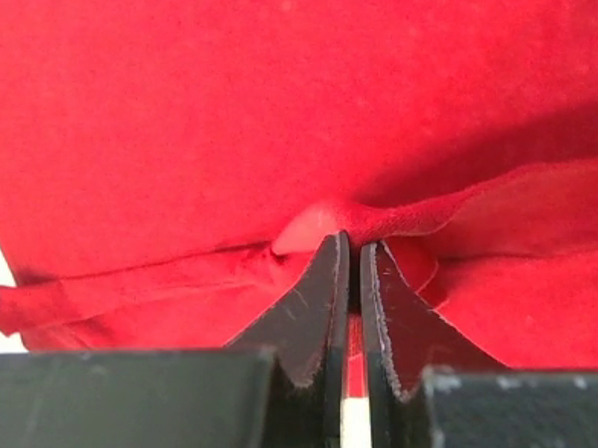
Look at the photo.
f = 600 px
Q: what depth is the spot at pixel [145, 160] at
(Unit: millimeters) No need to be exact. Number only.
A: 403
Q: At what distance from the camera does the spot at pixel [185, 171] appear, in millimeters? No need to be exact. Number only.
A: 381
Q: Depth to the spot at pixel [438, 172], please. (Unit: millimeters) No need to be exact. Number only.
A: 267
